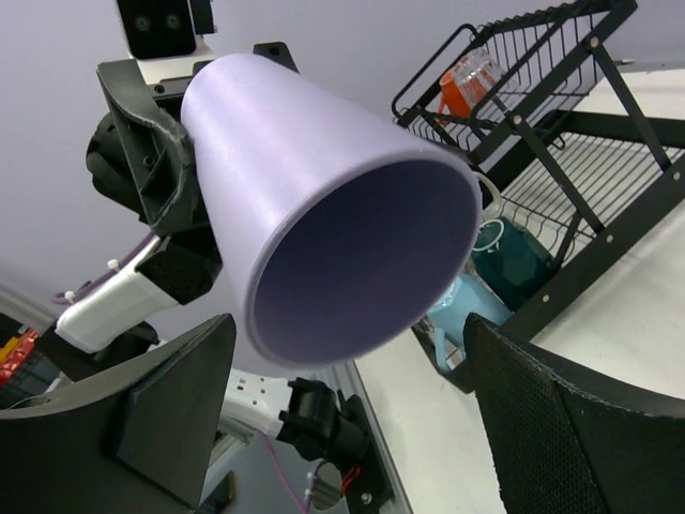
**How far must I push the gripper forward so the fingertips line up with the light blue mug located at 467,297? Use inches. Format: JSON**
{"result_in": 7.6}

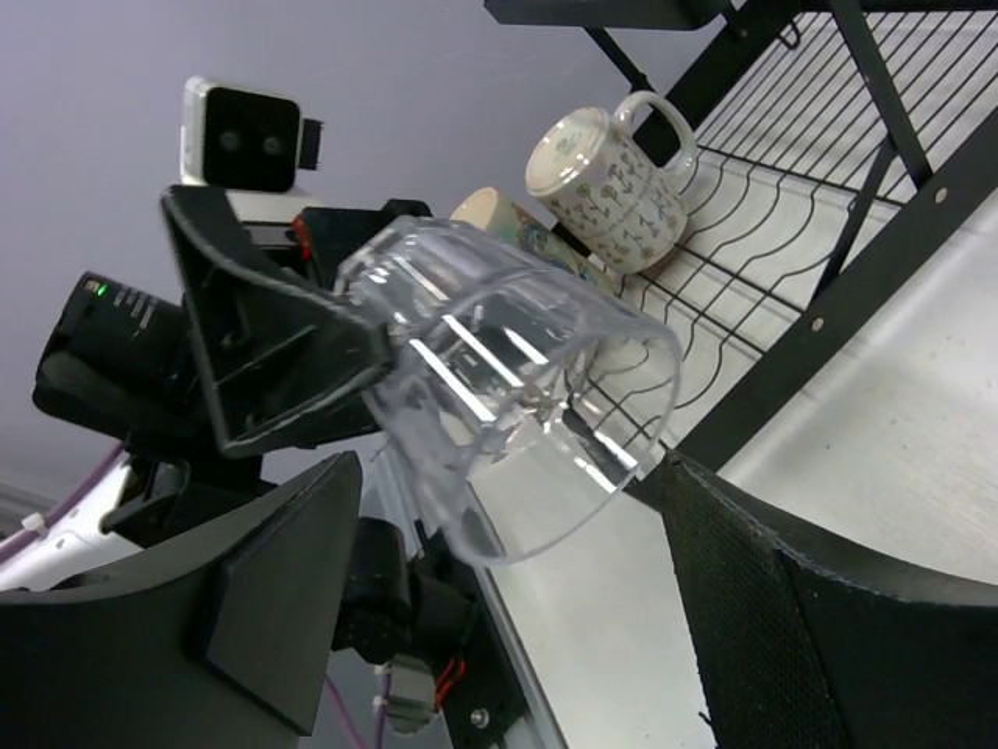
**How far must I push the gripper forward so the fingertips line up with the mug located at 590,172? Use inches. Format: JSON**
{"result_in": 13.1}

